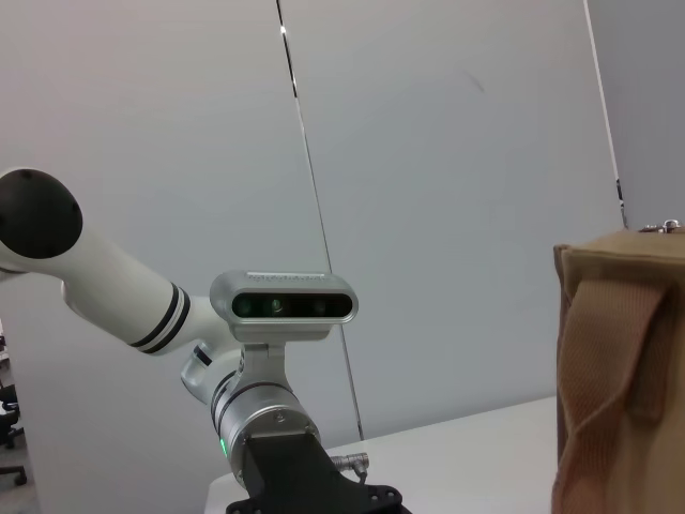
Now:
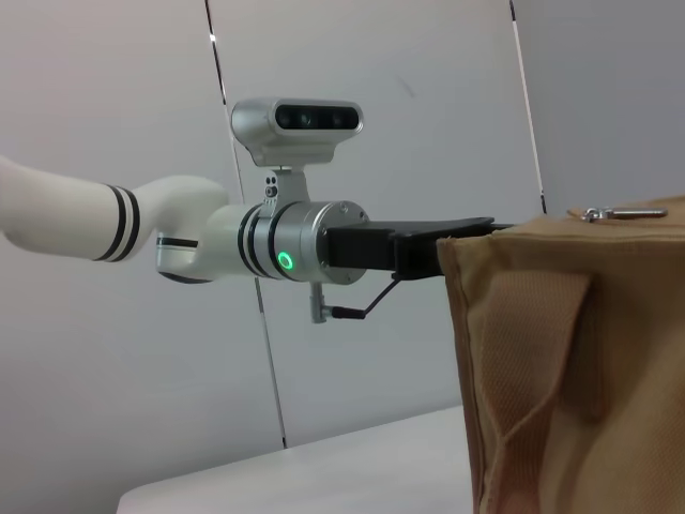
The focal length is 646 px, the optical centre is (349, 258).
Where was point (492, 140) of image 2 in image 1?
[565, 130]
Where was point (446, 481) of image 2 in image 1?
[523, 474]
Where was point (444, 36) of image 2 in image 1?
[513, 27]
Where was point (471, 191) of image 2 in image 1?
[543, 182]
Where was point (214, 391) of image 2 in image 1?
[293, 383]
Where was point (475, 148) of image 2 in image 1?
[547, 139]
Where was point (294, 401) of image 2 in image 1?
[370, 393]
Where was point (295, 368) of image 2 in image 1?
[370, 362]
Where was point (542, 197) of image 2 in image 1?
[618, 186]
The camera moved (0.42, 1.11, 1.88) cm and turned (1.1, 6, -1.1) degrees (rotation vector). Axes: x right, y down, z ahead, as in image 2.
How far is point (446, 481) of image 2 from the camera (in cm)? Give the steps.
In image 1: (523, 474)
Lens distortion: small
With the camera's turn undone = (523, 474) rotated by (-1.1, -6, 1.1) degrees = (449, 486)
Shift in y = 486 - 481 = 5 px, too small to triangulate
Depth: about 61.9 cm
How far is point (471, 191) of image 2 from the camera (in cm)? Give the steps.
In image 1: (543, 182)
Lens distortion: small
With the camera's turn undone = (543, 182) rotated by (-1.1, -6, 1.1) degrees = (472, 199)
Shift in y = 199 - 191 = 8 px, too small to triangulate
Depth: about 88.8 cm
